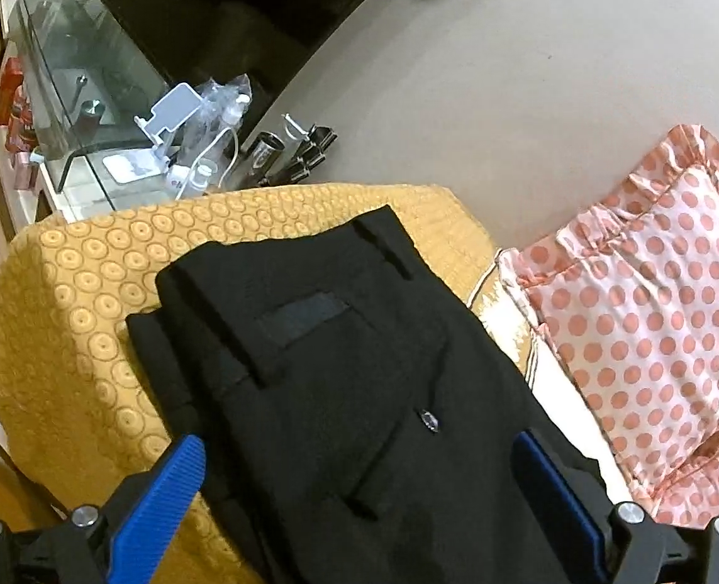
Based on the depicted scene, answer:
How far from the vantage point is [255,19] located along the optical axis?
522 mm

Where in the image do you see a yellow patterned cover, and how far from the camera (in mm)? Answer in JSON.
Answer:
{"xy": [66, 320], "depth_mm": 107}

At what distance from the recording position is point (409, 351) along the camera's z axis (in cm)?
19.0

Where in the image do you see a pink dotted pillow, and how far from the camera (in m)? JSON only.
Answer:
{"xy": [670, 333], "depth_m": 0.423}

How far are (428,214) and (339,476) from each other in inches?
14.08

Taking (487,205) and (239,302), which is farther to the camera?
(487,205)

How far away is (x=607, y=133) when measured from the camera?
50.2cm

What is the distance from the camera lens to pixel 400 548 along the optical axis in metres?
0.111

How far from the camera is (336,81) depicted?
2.214 ft

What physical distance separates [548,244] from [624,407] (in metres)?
0.267

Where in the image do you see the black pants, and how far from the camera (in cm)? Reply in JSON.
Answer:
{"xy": [363, 408], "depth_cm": 13.9}

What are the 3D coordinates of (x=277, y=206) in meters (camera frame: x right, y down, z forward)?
(-0.049, -0.053, 0.229)

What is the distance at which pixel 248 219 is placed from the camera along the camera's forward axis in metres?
0.202

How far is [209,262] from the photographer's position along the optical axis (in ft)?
0.412

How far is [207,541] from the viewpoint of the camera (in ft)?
0.318

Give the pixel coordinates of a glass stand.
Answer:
(78, 102)

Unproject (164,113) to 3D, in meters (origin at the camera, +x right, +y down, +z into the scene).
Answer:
(-0.296, -0.281, 0.496)

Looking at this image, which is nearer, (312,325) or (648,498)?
(312,325)

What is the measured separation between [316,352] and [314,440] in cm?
3.4

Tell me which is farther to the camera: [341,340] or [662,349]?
[662,349]

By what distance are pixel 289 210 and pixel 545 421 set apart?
0.252m
